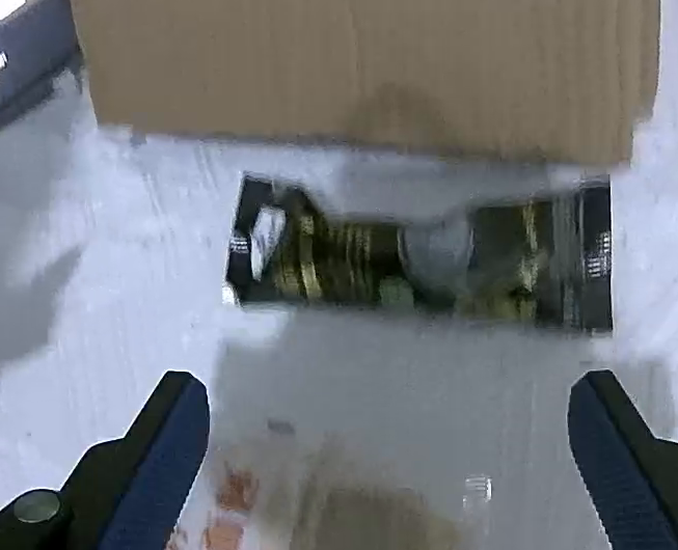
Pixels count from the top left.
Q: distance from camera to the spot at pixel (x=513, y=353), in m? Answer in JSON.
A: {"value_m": 0.210}
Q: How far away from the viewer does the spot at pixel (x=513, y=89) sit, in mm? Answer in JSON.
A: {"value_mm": 221}
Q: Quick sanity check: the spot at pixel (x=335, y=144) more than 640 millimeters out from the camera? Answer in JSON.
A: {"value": false}
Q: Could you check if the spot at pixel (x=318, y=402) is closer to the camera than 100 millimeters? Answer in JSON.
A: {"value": false}
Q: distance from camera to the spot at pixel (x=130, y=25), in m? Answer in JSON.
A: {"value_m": 0.274}
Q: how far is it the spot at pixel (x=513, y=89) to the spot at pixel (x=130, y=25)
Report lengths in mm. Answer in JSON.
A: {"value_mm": 179}
